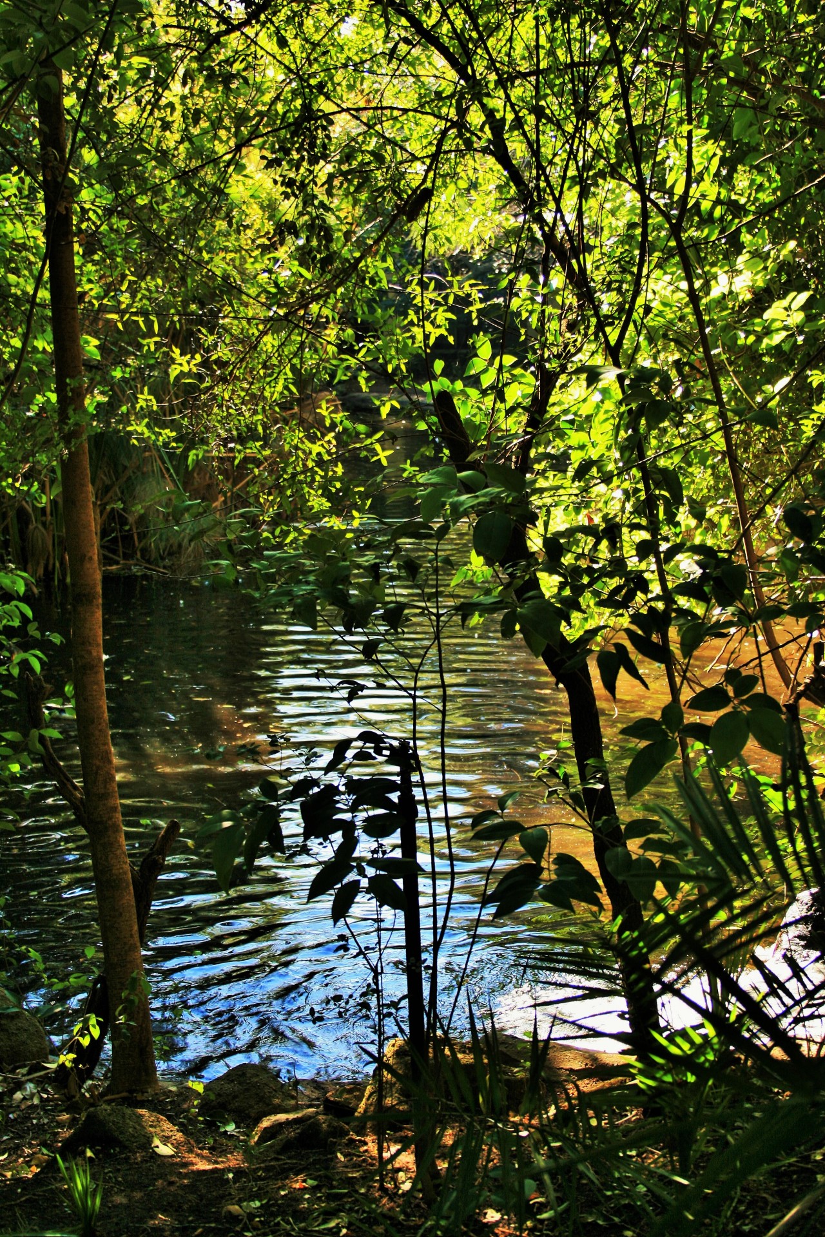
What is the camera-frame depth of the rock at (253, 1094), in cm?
380.1
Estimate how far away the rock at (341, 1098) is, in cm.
364.0
